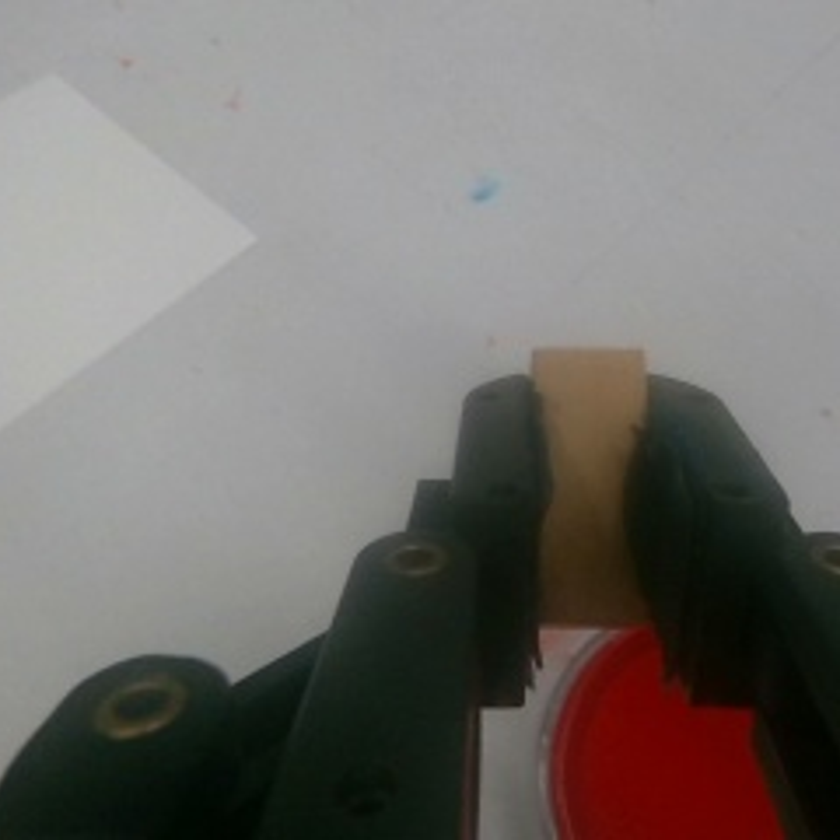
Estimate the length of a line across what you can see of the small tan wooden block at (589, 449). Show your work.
Physical span ≈ 3.8 cm
Edge pixels: (589, 351), (589, 624)
Span in pixels = 624 − 351 = 273 px
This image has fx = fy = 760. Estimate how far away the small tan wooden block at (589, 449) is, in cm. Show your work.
Depth = focal length × physical span / span in pixels = 760 × 3.8 / 273 = 10.6 cm
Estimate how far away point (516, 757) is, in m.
0.174
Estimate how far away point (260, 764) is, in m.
0.063
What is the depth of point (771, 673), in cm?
7.3
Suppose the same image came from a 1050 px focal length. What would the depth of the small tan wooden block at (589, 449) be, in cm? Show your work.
Depth = focal length × physical span / span in pixels = 1050 × 3.8 / 273 = 14.6 cm
